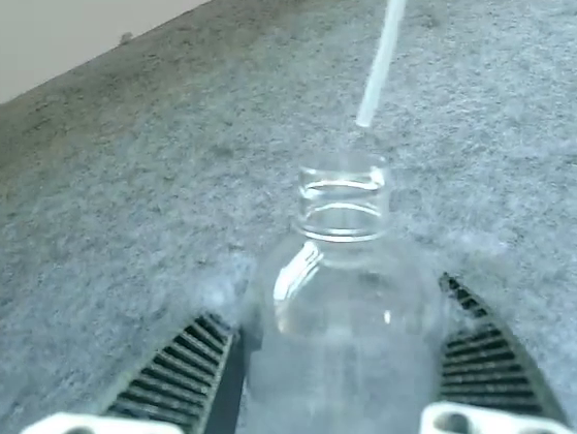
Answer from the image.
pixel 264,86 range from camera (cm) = 36
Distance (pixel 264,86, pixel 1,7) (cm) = 23
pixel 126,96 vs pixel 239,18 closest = pixel 126,96
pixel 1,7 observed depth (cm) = 38
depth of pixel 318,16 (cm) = 43
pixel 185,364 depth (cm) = 10
